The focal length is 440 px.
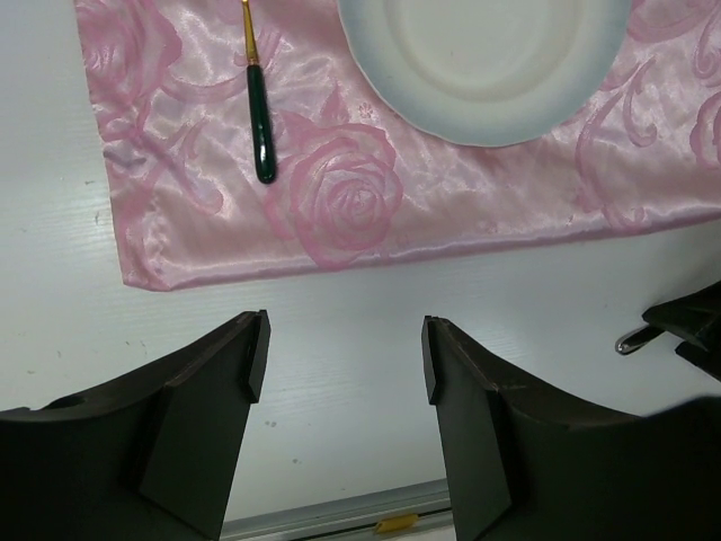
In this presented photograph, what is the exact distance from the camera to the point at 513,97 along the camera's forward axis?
32.9cm

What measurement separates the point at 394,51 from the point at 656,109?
228mm

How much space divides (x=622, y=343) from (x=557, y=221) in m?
0.138

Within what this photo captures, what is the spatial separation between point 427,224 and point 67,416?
0.307m

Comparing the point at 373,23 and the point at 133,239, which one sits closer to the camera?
the point at 373,23

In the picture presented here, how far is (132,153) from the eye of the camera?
0.317m

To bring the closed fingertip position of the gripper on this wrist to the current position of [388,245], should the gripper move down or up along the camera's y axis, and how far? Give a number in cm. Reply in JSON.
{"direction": "up", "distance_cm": 4.0}

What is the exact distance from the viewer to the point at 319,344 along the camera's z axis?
0.365 m

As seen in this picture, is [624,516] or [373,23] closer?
[624,516]

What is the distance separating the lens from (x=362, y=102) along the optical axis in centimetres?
33.1

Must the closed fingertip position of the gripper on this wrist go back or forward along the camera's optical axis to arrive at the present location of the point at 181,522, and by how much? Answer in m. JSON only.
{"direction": "back", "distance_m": 0.061}

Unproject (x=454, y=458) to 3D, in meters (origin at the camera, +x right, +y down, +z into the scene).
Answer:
(0.023, 0.045, 0.109)

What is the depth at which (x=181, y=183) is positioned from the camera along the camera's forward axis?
0.327 meters

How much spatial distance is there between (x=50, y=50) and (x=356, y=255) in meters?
0.258

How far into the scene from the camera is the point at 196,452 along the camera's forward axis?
96 millimetres

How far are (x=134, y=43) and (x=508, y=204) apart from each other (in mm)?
298

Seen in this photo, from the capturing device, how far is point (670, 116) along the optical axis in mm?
364

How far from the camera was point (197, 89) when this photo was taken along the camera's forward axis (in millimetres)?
315

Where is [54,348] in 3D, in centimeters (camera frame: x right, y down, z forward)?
(-23.7, 5.7, 33.9)

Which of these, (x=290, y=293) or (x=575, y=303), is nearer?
(x=290, y=293)

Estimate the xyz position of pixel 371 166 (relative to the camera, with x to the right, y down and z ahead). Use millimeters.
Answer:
(8, -83, 339)

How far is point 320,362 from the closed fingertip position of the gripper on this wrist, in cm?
22.7

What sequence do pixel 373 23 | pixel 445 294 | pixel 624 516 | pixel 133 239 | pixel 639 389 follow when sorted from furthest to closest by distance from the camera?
pixel 639 389 → pixel 445 294 → pixel 133 239 → pixel 373 23 → pixel 624 516

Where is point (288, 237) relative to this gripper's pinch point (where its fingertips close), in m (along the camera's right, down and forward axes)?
(-0.049, -0.045, 0.190)

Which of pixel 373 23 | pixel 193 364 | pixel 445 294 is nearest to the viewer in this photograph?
pixel 193 364

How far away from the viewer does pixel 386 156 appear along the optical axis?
1.113 ft

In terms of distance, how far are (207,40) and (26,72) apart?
12.8 centimetres
